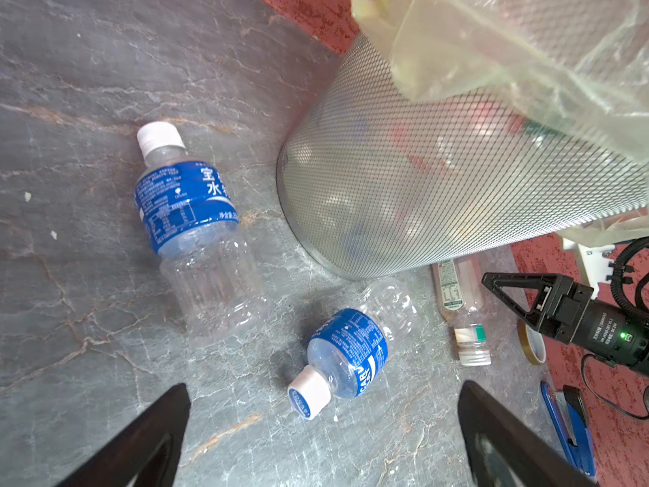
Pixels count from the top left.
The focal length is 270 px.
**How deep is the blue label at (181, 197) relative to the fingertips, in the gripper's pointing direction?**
0.119 meters

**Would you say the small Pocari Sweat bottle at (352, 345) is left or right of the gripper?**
right

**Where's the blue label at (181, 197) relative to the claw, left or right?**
left

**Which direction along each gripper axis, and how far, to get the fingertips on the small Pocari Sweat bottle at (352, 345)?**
0.026 meters to the right, then 0.090 meters down, then 0.109 meters forward

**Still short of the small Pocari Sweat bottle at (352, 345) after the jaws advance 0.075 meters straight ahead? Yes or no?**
yes

